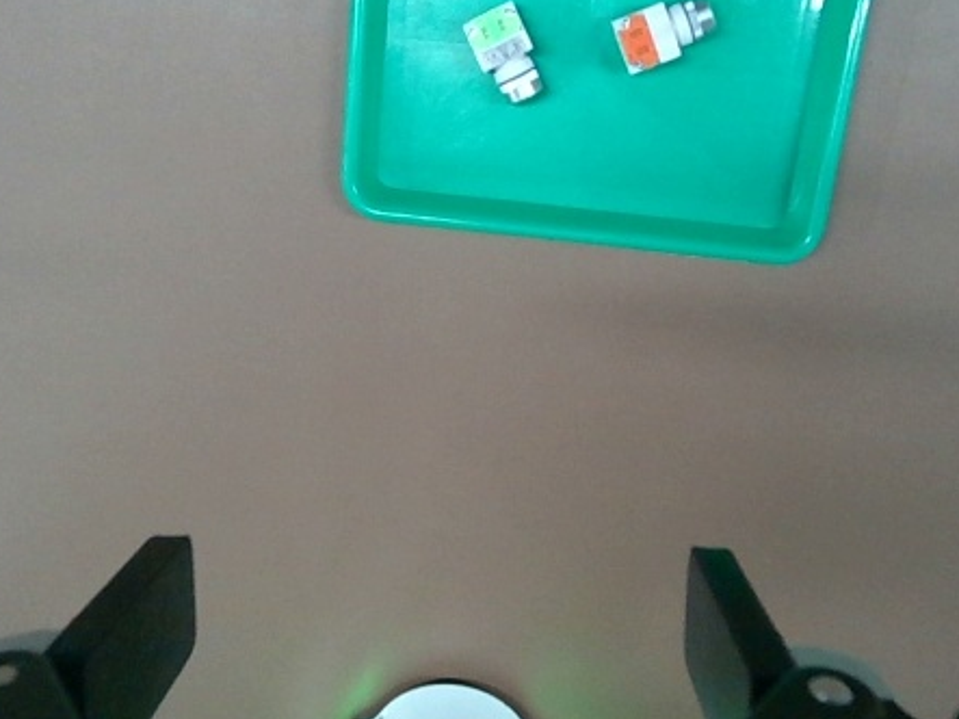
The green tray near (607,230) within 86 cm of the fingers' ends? Yes.
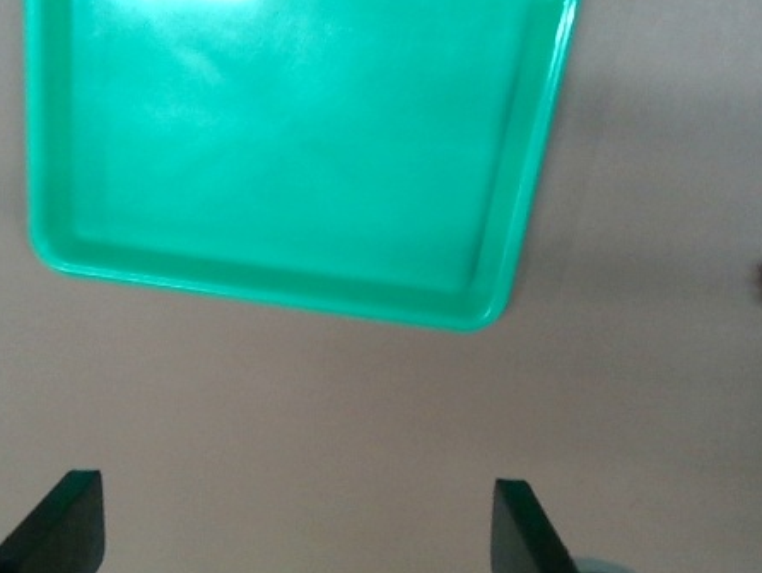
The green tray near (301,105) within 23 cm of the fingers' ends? No.
